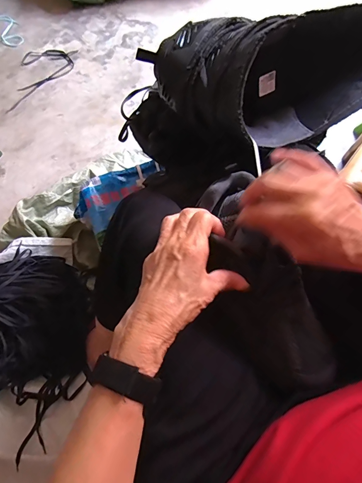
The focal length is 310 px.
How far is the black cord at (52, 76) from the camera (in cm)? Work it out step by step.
Edges: (6, 111), (74, 66)
Real size ≈ 30.6 cm
Size in the image = √((74 − 6)² + (111 − 66)²) = 82 px
Depth = focal length × real size / size in the image = 310 × 30.6 / 82 = 115.7 cm
